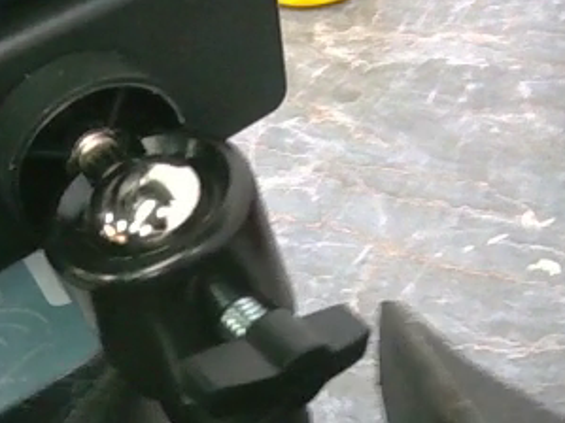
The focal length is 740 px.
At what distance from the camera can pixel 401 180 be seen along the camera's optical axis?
0.33 m

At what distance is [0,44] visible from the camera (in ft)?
0.29

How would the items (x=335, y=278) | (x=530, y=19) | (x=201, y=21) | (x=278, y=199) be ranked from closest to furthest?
(x=201, y=21) < (x=335, y=278) < (x=278, y=199) < (x=530, y=19)

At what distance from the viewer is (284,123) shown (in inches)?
14.51

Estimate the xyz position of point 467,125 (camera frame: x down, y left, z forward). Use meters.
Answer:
(-0.041, -0.088, 0.350)

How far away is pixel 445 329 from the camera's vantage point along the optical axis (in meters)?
0.28

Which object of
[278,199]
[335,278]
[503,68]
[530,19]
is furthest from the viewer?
[530,19]

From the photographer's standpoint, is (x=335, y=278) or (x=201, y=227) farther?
(x=335, y=278)

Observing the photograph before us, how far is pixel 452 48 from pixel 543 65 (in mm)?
48

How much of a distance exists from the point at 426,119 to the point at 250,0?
0.26 metres

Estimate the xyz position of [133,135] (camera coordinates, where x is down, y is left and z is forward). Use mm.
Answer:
(-10, 19, 94)

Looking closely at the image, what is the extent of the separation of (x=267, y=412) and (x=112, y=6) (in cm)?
5.3

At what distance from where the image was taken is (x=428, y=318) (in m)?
0.28

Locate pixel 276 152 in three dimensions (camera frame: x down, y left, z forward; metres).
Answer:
(-0.029, 0.003, 0.356)

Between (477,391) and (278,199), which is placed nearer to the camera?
(477,391)

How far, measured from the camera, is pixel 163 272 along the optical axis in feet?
0.26

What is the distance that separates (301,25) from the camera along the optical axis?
1.387 ft

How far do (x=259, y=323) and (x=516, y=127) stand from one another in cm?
29.0

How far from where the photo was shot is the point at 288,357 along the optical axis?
0.08 metres

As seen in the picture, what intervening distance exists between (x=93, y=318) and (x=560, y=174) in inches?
10.92

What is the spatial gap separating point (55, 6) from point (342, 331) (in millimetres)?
53

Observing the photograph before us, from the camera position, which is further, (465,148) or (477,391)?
(465,148)

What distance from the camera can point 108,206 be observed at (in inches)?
3.40
